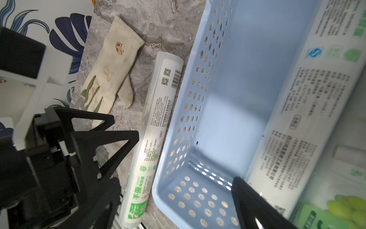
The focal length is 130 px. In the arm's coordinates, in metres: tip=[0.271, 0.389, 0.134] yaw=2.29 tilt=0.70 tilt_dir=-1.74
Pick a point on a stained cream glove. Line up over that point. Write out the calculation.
Stained cream glove: pixel (110, 75)
Where the gripper would land: (215, 152)
Error right in the image ≈ -0.253 m
Error up in the image ≈ 0.151 m
Image right, in the arm's axes = (cos(yaw), sin(yaw)) = (cos(2.29), sin(2.29)) = (-0.659, 0.752)
Image up, in the arm's axes = (-sin(yaw), cos(yaw)) = (-0.752, -0.659)
Move = error right * image right + error up * image up = -0.253 * (-0.659, 0.752) + 0.151 * (-0.752, -0.659) = (0.053, -0.290) m
Goal = tip + move = (0.271, 0.389) + (0.053, -0.290) = (0.324, 0.099) m
Distance to move = sqrt(0.053^2 + (-0.290)^2) = 0.295 m
Already lined up (within 0.02 m)? 0.295 >= 0.02, so no
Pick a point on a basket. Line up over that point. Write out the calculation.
Basket: pixel (237, 79)
Where the gripper would land: (215, 152)
Error right in the image ≈ 0.034 m
Error up in the image ≈ 0.104 m
Image right, in the arm's axes = (cos(yaw), sin(yaw)) = (cos(2.29), sin(2.29)) = (-0.659, 0.752)
Image up, in the arm's axes = (-sin(yaw), cos(yaw)) = (-0.752, -0.659)
Move = error right * image right + error up * image up = 0.034 * (-0.659, 0.752) + 0.104 * (-0.752, -0.659) = (-0.101, -0.043) m
Goal = tip + move = (0.271, 0.389) + (-0.101, -0.043) = (0.170, 0.346) m
Distance to move = sqrt((-0.101)^2 + (-0.043)^2) = 0.110 m
Already lined up (within 0.02 m)? 0.110 >= 0.02, so no
